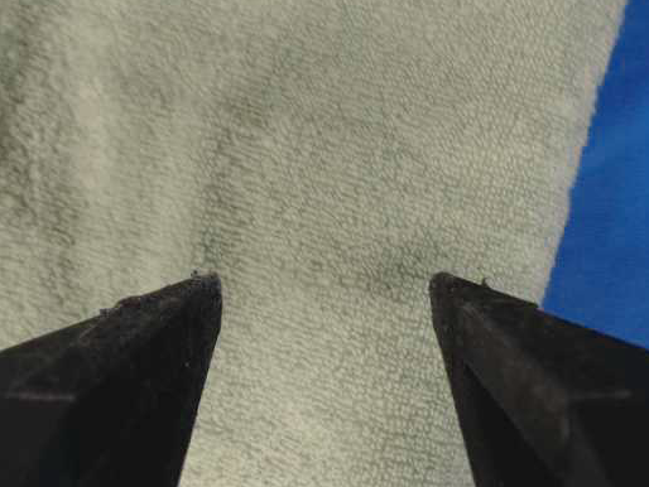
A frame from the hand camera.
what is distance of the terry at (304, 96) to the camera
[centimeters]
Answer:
Approximately 23.7 cm
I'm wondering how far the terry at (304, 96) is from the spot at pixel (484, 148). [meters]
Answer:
Approximately 0.053 m
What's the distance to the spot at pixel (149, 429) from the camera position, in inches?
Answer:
Approximately 4.9 in
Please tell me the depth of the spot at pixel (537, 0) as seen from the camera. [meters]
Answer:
Approximately 0.229 m
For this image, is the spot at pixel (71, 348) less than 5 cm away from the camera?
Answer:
No
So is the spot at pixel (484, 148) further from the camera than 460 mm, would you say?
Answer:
No
